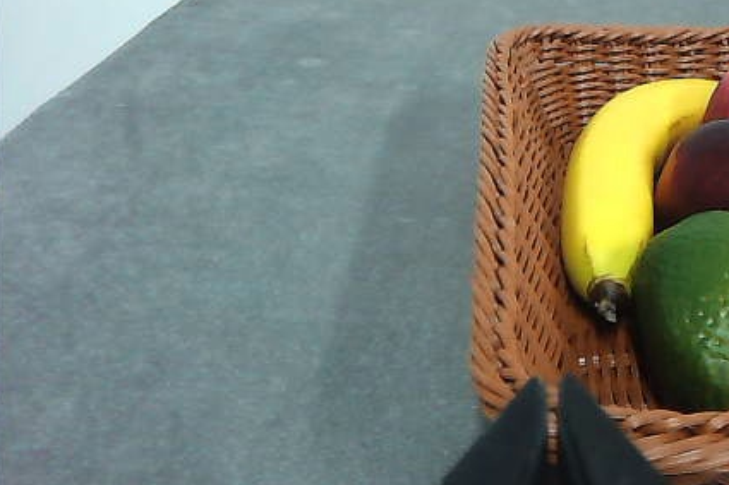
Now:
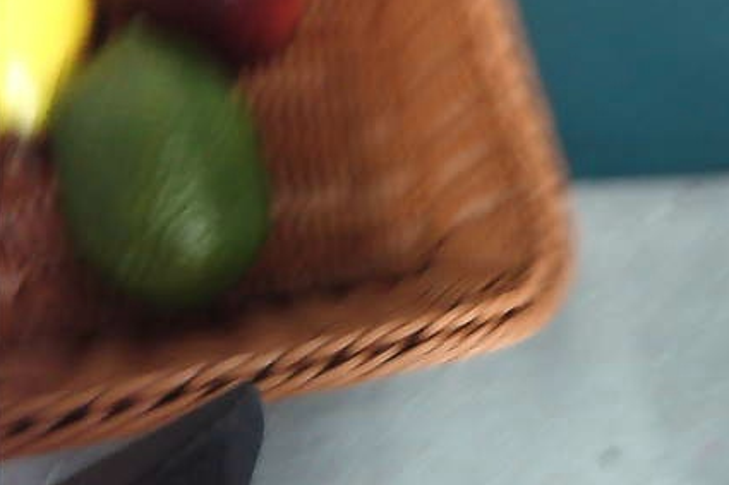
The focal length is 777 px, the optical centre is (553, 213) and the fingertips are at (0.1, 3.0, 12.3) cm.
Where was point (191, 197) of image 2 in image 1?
out of view
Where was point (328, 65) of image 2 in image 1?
out of view
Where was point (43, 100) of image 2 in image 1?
[627, 264]
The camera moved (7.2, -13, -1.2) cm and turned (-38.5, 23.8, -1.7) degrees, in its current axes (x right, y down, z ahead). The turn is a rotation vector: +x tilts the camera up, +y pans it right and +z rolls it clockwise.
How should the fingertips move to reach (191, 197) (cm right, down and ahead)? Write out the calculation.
In image 1: out of view, so can't triangulate
Estimated depth ≈ 22.7 cm
Right of the camera = (x - centre x) × depth / focal length = (191 - 553) × 22.7 / 777 = -10.6 cm
Down from the camera = (y - centre y) × depth / focal length = (197 - 213) × 22.7 / 777 = -0.5 cm
Offset = (right, down, depth) - fingertips = (-10.6, -0.5, 22.7) - (0.1, 3.0, 12.3) = (-10.7, -3.5, 10.4) cm
Would closing now pinch that exact spot? no
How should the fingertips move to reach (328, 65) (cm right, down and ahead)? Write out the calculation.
In image 1: out of view, so can't triangulate
Estimated depth ≈ 30.4 cm
Right of the camera = (x - centre x) × depth / focal length = (328 - 553) × 30.4 / 777 = -8.8 cm
Down from the camera = (y - centre y) × depth / focal length = (65 - 213) × 30.4 / 777 = -5.8 cm
Offset = (right, down, depth) - fingertips = (-8.8, -5.8, 30.4) - (0.1, 3.0, 12.3) = (-8.9, -8.8, 18.1) cm
Would closing now pinch that exact spot? no
